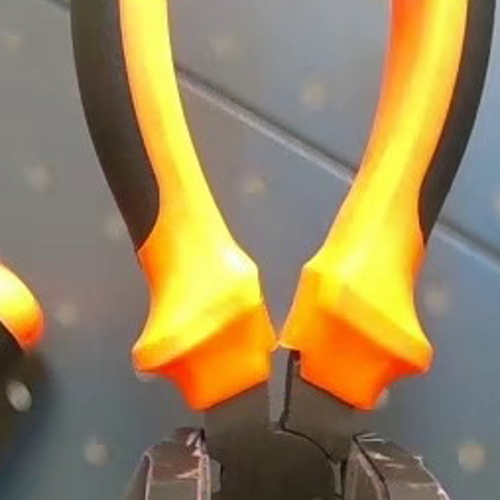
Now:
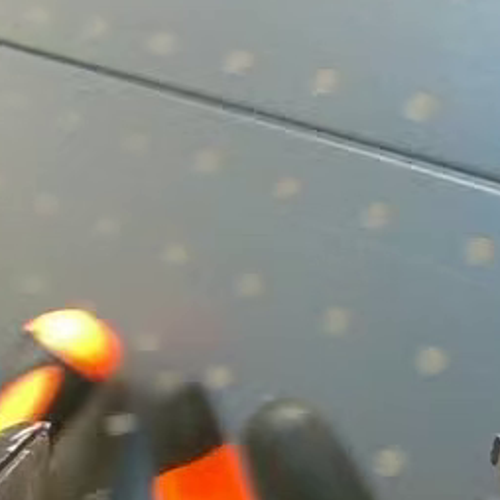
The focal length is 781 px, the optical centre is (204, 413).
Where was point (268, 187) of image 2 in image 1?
[235, 183]
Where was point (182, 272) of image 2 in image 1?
[120, 248]
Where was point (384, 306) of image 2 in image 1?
hidden
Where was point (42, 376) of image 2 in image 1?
out of view
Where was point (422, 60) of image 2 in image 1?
hidden
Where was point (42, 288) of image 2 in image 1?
out of view
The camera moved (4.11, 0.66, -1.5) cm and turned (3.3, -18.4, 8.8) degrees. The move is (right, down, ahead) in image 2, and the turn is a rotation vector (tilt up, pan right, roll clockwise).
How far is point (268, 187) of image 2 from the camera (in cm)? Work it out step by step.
Same point in image 1: (235, 183)
Lens distortion: small
Without the rotation = (235, 183) rotated by (-3.3, 18.4, -8.8) degrees = (460, 197)
Shift in x = 460 - 268 = 192 px
Pixels from centre = 460 - 204 = 256 px
Depth = (focal length * move right - pixels from centre * move ahead) / shift = (781 * 4.11 - 256 * (-1.5)) / 192 = (3209.91 - (-384)) / 192 = 3593.91 / 192 = 18.7 cm
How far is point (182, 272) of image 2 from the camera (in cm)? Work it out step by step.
Same point in image 1: (120, 248)
Lens distortion: small
Without the rotation = (120, 248) rotated by (-3.3, 18.4, -8.8) degrees = (351, 288)
Shift in x = 351 - 182 = 169 px
Pixels from centre = 351 - 204 = 147 px
Depth = (focal length * move right - pixels from centre * move ahead) / shift = (781 * 4.11 - 147 * (-1.5)) / 169 = (3209.91 - (-220.5)) / 169 = 3430.41 / 169 = 20.3 cm
